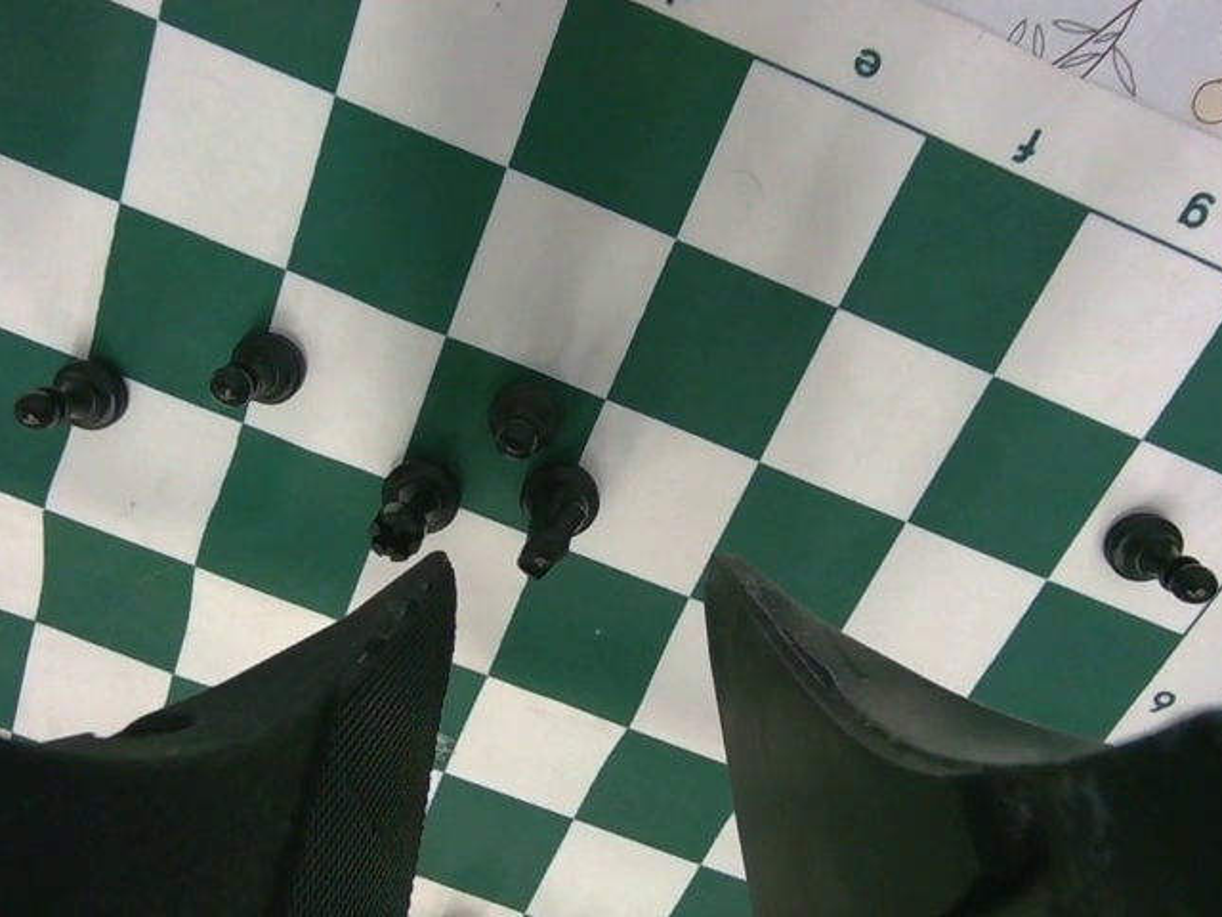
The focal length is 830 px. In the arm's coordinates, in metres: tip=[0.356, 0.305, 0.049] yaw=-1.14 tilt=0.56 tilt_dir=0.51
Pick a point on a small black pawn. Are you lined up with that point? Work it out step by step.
Small black pawn: pixel (1142, 545)
Going straight down, the gripper lands at: (589, 519)
Gap right in the picture ≈ 0.121 m
Gap up in the picture ≈ -0.009 m
Picture right, in the arm's axes = (cos(yaw), sin(yaw)) = (cos(-1.14), sin(-1.14)) = (0.418, -0.909)
Picture up, in the arm's axes = (-sin(yaw), cos(yaw)) = (0.909, 0.418)
Move = gap right × picture right + gap up × picture up = 0.121 × (0.418, -0.909) + (-0.009) × (0.909, 0.418) = (0.042, -0.114) m
Goal = tip + move = (0.356, 0.305) + (0.042, -0.114) = (0.398, 0.191) m
Length of the move = √(0.042² + (-0.114)²) = 0.121 m
Lined up (within 0.02 m)? 0.121 ≥ 0.02, so no
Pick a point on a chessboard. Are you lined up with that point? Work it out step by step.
Chessboard: pixel (925, 316)
Going straight down, the gripper lands at: (589, 519)
Gap right in the picture ≈ 0.070 m
Gap up in the picture ≈ 0.040 m
Picture right, in the arm's axes = (cos(yaw), sin(yaw)) = (cos(-1.14), sin(-1.14)) = (0.418, -0.909)
Picture up, in the arm's axes = (-sin(yaw), cos(yaw)) = (0.909, 0.418)
Move = gap right × picture right + gap up × picture up = 0.070 × (0.418, -0.909) + 0.040 × (0.909, 0.418) = (0.066, -0.047) m
Goal = tip + move = (0.356, 0.305) + (0.066, -0.047) = (0.422, 0.258) m
Length of the move = √(0.066² + (-0.047)²) = 0.081 m
Lined up (within 0.02 m)? 0.081 ≥ 0.02, so no
